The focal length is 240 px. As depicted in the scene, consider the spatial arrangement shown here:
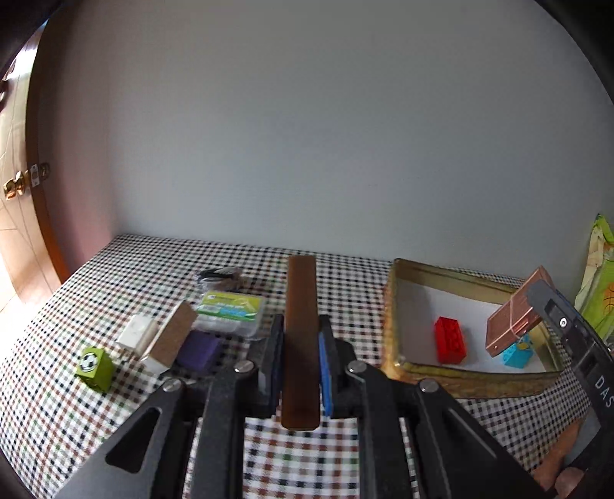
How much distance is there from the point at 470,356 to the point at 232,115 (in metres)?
0.473

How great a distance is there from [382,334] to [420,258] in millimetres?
221

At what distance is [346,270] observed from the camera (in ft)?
1.230

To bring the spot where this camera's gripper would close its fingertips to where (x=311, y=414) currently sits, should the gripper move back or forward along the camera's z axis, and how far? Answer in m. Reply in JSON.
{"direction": "back", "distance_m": 0.045}

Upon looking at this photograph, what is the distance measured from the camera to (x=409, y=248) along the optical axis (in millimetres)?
405

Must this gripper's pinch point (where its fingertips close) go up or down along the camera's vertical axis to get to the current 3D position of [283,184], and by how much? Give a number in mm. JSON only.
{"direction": "up", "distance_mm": 158}

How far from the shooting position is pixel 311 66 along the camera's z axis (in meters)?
0.260

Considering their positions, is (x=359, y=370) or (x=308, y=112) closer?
(x=359, y=370)

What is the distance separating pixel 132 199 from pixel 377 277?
20.03 inches

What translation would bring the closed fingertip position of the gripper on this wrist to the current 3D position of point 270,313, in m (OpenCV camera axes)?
(-0.037, 0.030, 0.154)

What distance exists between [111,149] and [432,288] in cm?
66.6

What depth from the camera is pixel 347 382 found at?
7.4 cm

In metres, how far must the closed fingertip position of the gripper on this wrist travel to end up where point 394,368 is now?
0.107

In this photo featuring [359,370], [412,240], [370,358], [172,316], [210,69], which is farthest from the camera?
[412,240]

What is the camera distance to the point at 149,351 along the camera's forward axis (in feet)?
0.536

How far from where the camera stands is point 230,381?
0.231 feet

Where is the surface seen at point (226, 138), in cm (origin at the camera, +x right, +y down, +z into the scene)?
(-12.0, -19.7, 33.1)

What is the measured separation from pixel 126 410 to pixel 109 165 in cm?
48.0

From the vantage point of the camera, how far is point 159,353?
0.170m

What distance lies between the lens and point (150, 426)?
49mm

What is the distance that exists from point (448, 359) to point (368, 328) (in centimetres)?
10.7

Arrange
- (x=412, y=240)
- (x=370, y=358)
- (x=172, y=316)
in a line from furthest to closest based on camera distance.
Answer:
(x=412, y=240), (x=370, y=358), (x=172, y=316)

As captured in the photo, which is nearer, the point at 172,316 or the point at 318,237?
the point at 172,316

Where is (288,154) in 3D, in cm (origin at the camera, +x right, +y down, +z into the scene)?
(-1.9, -16.4, 34.0)

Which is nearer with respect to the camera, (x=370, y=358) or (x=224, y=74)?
(x=370, y=358)

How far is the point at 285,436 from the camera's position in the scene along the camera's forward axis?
0.520ft

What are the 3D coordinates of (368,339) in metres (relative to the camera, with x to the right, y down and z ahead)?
(0.079, 0.092, 0.259)
